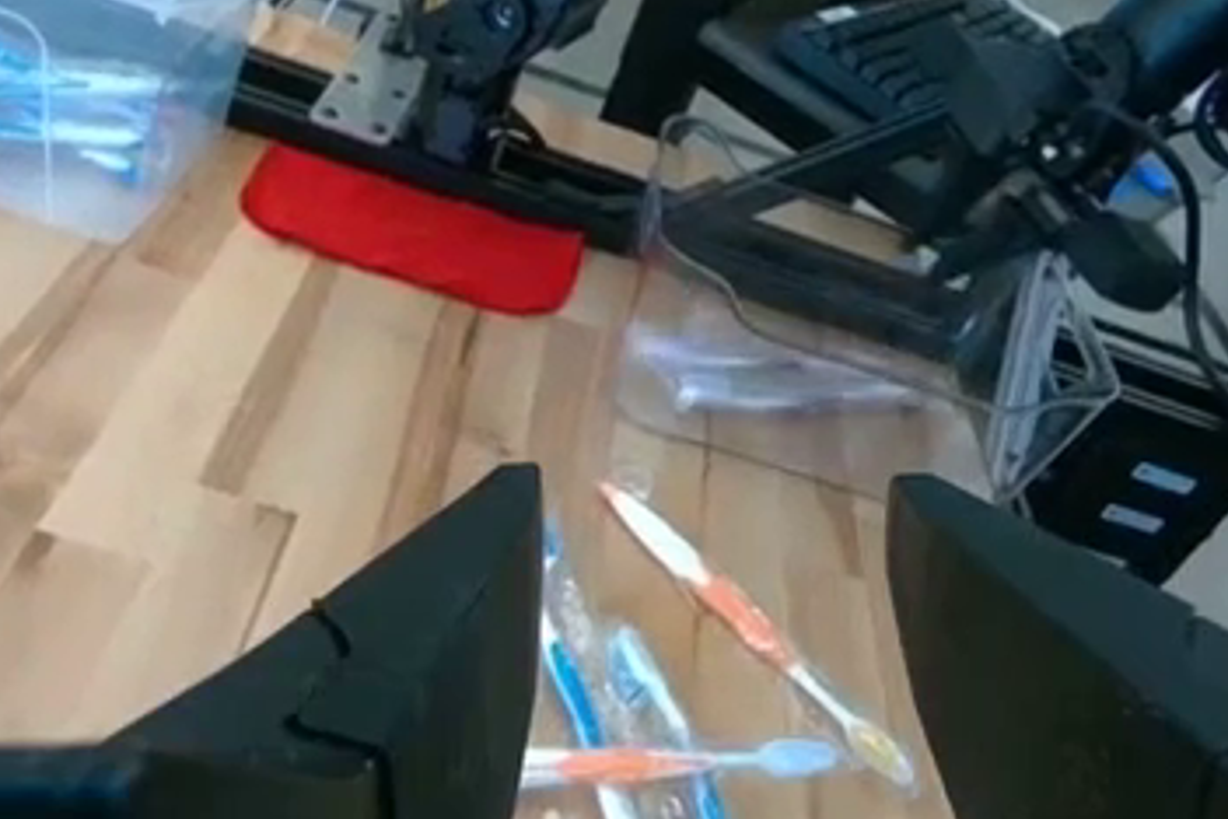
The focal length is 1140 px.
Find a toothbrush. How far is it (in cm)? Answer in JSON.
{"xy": [662, 540], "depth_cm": 52.0}
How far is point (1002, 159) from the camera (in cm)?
54.2
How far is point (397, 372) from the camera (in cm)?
55.6
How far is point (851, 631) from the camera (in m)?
0.52
